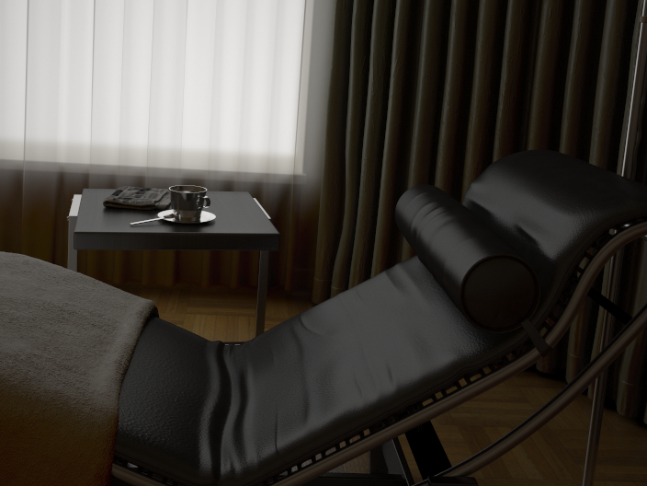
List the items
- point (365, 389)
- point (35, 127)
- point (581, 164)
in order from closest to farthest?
point (365, 389)
point (581, 164)
point (35, 127)

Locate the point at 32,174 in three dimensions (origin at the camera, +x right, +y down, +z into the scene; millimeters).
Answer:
(-1064, -249, 2930)

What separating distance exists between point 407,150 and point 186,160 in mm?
847

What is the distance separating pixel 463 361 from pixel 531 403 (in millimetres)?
1214

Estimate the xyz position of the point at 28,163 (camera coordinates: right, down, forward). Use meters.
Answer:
(-1.08, -0.29, 2.91)

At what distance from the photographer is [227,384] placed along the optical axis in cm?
164

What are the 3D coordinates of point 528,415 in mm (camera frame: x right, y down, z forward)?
(574, 478, 2355)

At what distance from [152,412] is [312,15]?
6.12ft

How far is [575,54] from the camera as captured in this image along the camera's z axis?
7.66 feet

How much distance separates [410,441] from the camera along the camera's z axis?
1537 millimetres

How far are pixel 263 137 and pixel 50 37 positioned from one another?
849 millimetres

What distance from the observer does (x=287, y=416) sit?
1.42 m

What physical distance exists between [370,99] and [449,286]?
4.94 ft

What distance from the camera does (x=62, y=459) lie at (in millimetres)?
1242

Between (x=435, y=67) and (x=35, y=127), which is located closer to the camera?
(x=435, y=67)

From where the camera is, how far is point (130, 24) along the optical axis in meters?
2.83

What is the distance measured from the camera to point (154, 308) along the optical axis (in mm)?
1785

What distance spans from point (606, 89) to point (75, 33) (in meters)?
1.80

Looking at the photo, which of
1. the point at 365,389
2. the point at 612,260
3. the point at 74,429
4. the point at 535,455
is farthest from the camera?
the point at 535,455

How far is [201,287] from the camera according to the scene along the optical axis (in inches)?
127

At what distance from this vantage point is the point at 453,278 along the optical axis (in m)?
1.31

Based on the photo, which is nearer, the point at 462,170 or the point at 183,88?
the point at 462,170

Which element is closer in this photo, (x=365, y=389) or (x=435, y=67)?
(x=365, y=389)
